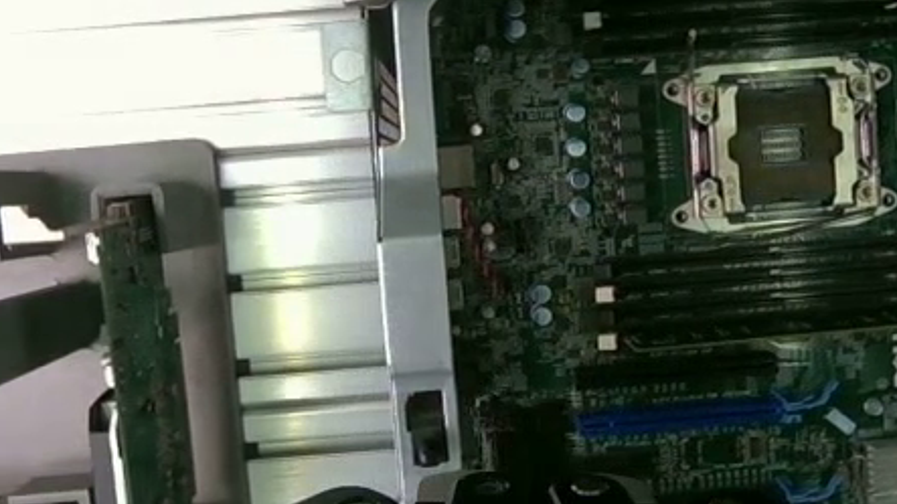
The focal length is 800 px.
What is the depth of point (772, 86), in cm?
34.9
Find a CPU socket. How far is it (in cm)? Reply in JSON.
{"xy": [784, 128], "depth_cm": 35.0}
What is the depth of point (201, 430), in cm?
36.8
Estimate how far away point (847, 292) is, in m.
0.353
